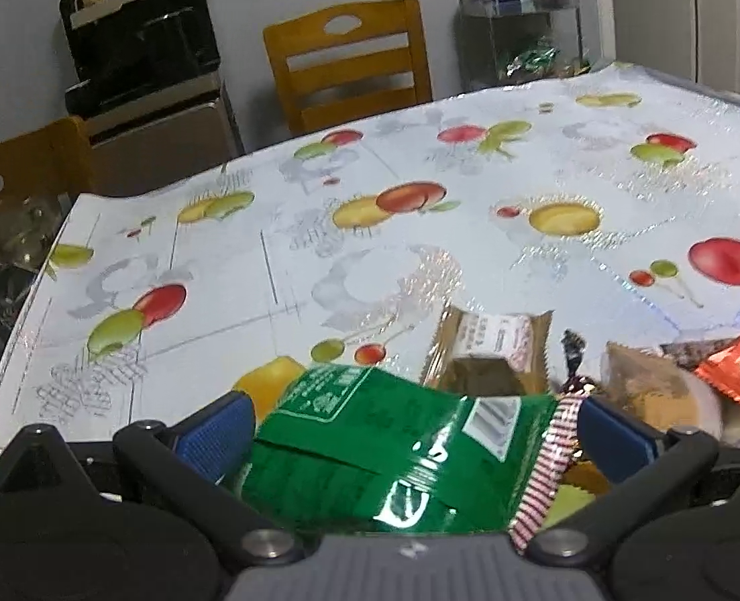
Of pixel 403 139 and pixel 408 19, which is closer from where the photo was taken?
pixel 403 139

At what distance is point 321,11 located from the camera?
116.0 cm

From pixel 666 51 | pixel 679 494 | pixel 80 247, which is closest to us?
pixel 679 494

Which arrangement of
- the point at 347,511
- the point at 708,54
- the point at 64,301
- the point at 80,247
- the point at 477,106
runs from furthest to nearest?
the point at 708,54, the point at 477,106, the point at 80,247, the point at 64,301, the point at 347,511

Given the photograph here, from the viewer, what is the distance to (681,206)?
32.8 centimetres

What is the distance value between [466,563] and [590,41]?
1.90m

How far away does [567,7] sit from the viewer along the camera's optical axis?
3.893 ft

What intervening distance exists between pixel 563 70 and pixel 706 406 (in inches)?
57.85

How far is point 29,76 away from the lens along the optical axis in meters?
1.10

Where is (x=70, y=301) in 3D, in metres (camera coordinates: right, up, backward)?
(-0.279, -0.004, -0.402)

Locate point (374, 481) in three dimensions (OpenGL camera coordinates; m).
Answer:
(0.001, -0.050, -0.130)

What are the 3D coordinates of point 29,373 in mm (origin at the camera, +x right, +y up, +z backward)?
(-271, -61, -323)

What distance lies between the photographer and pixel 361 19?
46.56 inches

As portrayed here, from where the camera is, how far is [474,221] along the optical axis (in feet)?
1.23

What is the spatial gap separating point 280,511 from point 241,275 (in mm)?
266

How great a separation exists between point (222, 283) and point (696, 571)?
367mm

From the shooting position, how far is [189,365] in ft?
0.99

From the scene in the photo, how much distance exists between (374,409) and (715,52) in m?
2.62

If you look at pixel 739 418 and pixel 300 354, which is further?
pixel 300 354

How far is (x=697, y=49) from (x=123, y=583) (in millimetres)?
2758

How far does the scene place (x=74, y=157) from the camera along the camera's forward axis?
56.3cm

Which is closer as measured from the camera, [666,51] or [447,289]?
[447,289]

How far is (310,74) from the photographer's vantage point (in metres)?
1.22
